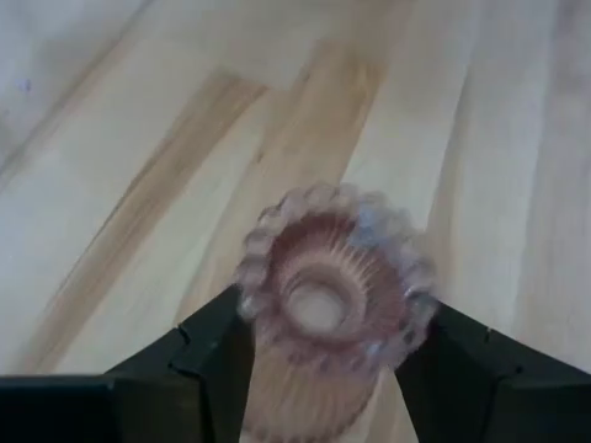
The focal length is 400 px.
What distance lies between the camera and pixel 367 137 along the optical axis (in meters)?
0.200

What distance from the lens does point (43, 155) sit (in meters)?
0.175

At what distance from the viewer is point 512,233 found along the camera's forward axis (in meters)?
0.184

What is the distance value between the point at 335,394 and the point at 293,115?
130mm

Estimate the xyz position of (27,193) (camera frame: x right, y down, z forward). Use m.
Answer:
(-0.114, -0.012, 0.166)

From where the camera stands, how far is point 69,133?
7.16 inches

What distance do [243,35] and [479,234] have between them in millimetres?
163

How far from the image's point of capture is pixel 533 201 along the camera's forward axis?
194 millimetres

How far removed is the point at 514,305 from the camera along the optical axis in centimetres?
16.8

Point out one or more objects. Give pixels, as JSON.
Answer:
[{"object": "pink glass cup", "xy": [334, 281]}]

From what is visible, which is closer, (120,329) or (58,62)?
(120,329)

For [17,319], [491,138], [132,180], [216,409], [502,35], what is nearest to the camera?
[216,409]

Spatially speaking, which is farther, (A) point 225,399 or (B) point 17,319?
(B) point 17,319

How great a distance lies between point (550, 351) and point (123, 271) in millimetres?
174

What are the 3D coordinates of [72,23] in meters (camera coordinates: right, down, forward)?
(-0.123, -0.108, 0.214)

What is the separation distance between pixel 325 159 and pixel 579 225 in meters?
0.124

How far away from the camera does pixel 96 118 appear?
18.7 centimetres

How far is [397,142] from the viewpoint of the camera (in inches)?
7.90
